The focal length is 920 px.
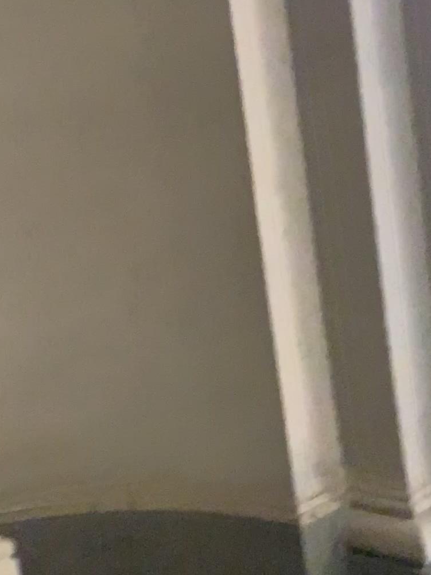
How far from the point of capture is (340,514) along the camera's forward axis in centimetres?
221

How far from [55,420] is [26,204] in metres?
0.57

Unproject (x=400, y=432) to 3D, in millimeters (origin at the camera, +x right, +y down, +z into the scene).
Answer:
(419, 332, 2134)

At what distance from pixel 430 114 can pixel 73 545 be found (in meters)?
1.39

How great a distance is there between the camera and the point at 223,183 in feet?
7.01

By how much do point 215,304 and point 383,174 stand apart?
486mm

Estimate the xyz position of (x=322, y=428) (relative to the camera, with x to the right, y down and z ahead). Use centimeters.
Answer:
(26, 34, 225)

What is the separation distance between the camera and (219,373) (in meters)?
2.23

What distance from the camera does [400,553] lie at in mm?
2099

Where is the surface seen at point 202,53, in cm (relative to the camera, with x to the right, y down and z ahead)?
(-3, -53, 211)

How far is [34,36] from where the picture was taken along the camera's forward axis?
2.29 metres

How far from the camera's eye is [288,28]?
2163mm

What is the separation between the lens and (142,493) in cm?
236

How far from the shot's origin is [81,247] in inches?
91.8

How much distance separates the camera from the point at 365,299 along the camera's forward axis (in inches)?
83.9
